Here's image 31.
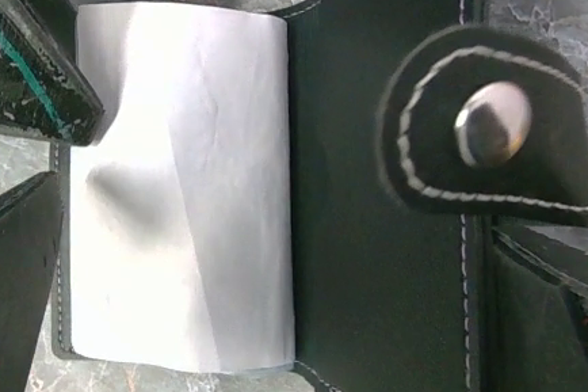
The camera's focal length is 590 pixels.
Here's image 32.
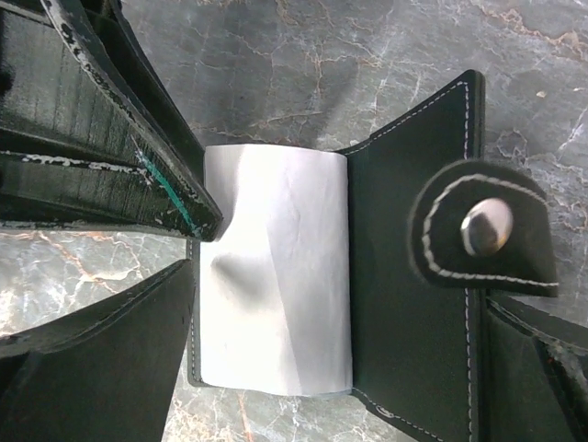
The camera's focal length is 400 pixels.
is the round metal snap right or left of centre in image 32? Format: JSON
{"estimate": "right"}
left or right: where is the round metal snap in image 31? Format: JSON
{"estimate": "right"}
